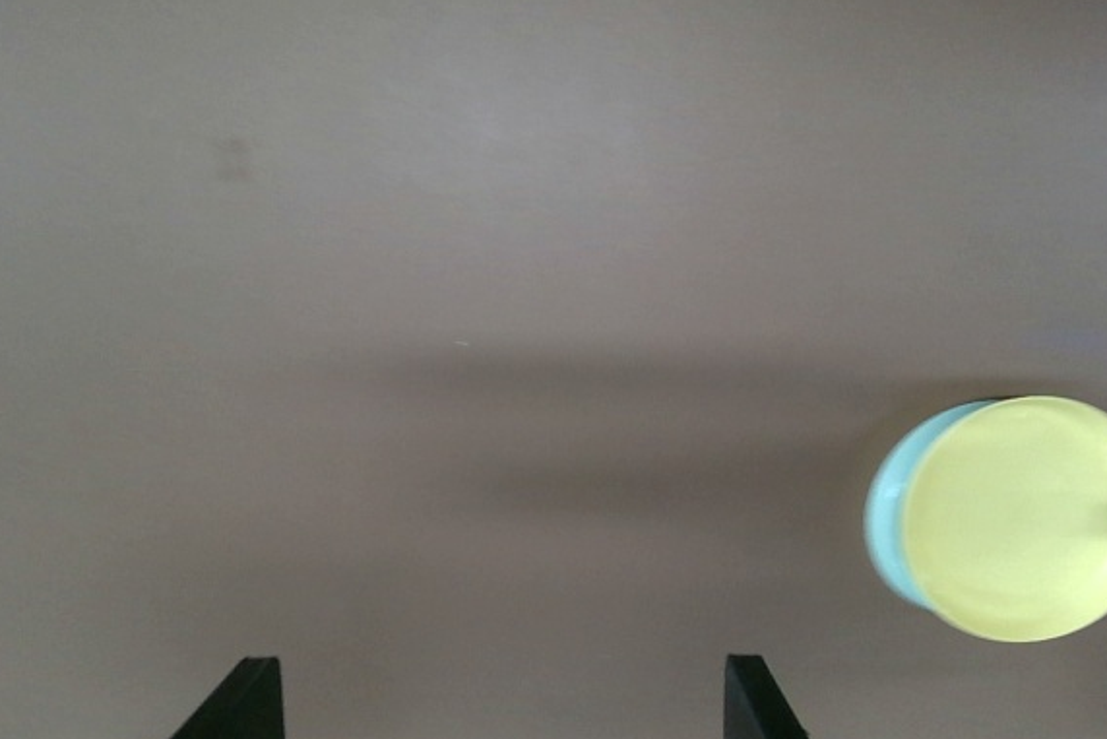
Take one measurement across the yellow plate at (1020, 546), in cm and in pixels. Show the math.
True size ≈ 19.1 cm
Edge pixels: (1032, 396), (1032, 639)
Size in pixels = 639 - 396 = 243 px
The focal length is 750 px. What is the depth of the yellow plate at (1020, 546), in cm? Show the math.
Depth = focal length × true size / size in pixels = 750 × 19.1 / 243 = 59.0 cm
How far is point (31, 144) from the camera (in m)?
0.519
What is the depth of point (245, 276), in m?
0.542
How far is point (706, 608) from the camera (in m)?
0.610
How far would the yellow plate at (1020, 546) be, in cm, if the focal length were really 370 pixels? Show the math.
Depth = focal length × true size / size in pixels = 370 × 19.1 / 243 = 29.1 cm
